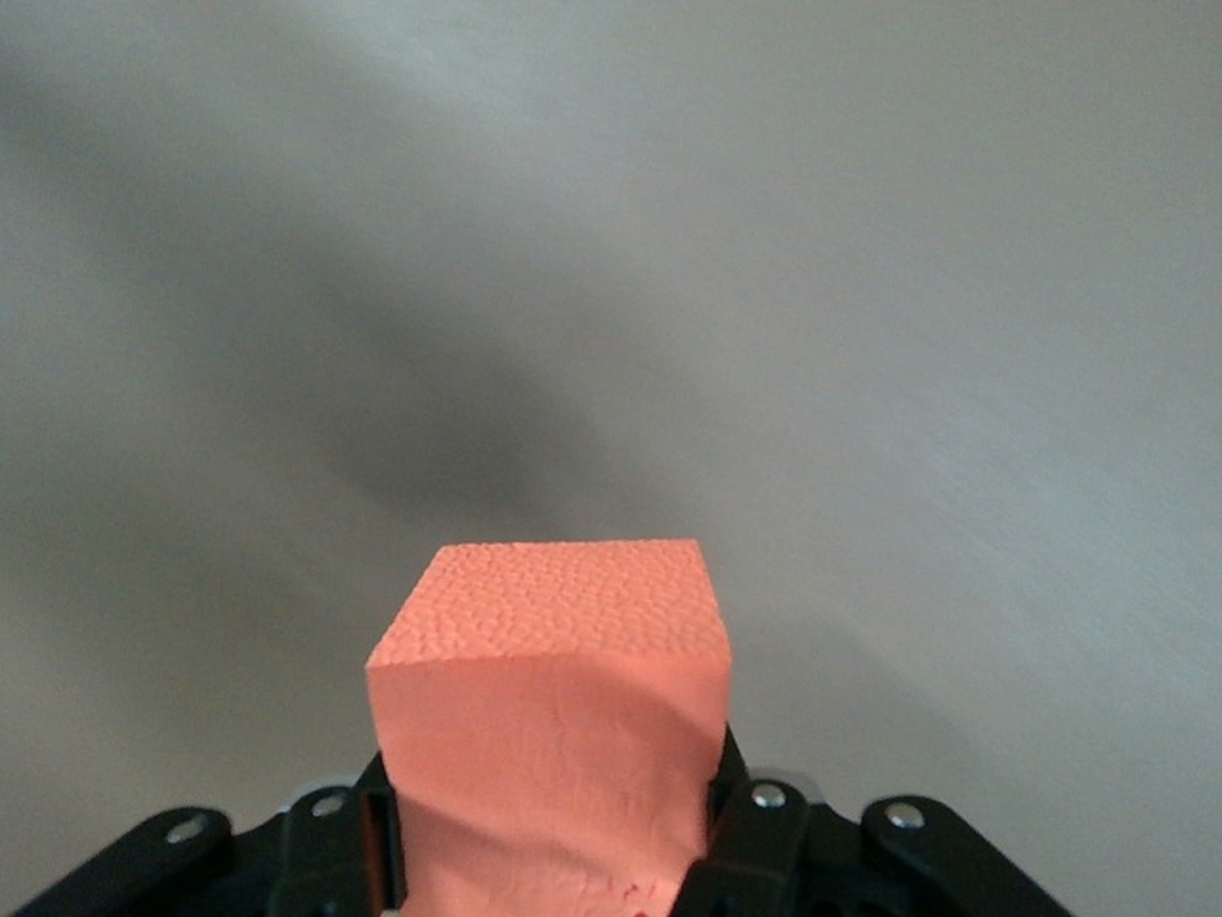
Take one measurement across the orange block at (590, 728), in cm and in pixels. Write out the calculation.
Real size ≈ 5.9 cm
Edges: (377, 728), (722, 728)
Apparent size = 722 - 377 = 345 px
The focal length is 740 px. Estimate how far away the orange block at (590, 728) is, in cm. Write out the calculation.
Depth = focal length × real size / apparent size = 740 × 5.9 / 345 = 12.7 cm
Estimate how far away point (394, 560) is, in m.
0.328
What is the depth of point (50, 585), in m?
0.356
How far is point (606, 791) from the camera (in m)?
0.127
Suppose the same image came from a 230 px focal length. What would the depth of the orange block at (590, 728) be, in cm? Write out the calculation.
Depth = focal length × real size / apparent size = 230 × 5.9 / 345 = 3.9 cm
